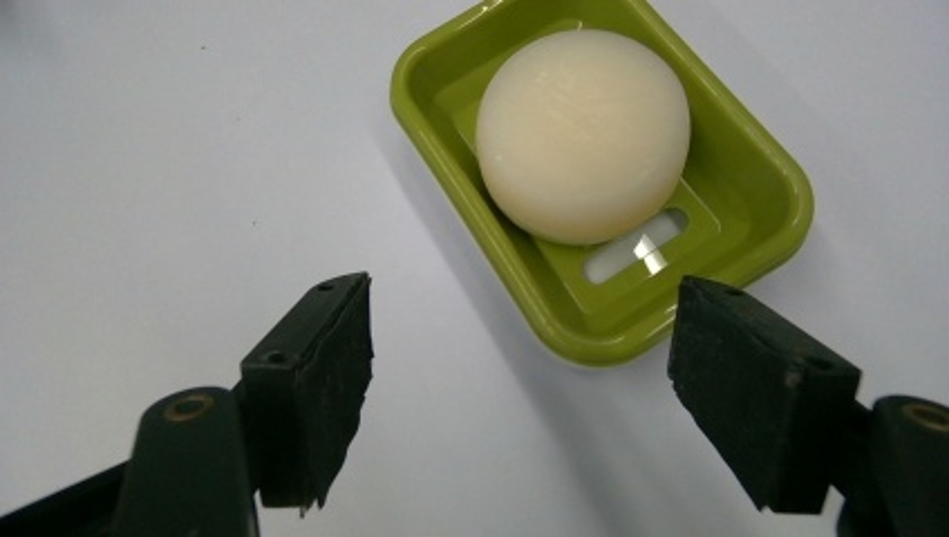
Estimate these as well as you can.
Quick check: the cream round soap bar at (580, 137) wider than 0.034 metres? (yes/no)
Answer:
yes
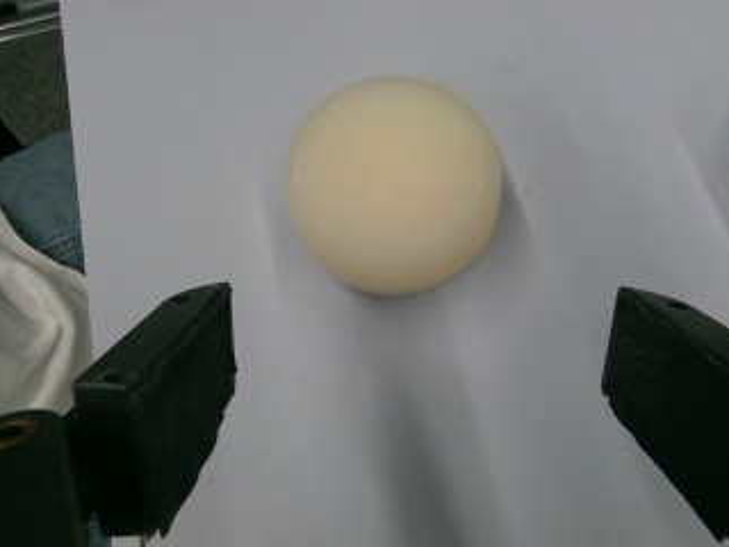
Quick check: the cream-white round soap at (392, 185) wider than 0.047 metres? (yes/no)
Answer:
yes
